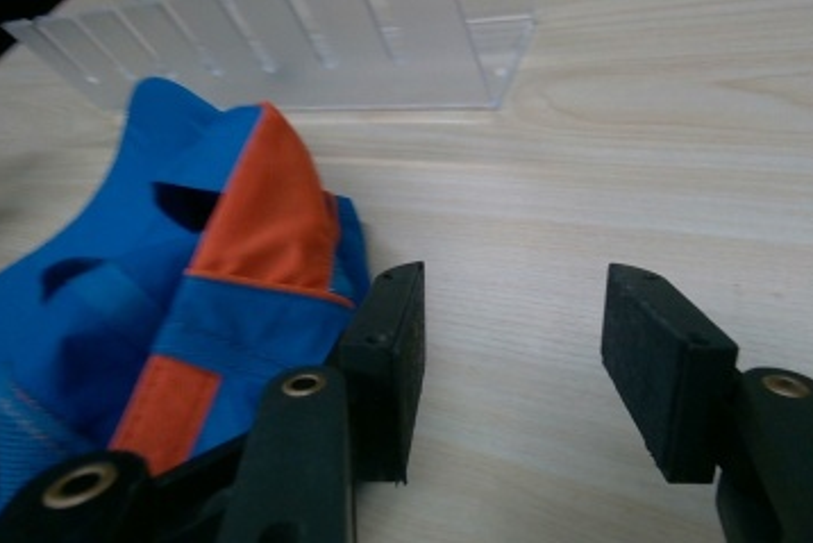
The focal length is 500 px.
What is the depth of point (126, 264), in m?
0.159
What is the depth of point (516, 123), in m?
0.207
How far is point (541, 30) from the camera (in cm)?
23.5
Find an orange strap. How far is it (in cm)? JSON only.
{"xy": [164, 416], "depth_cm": 9.8}
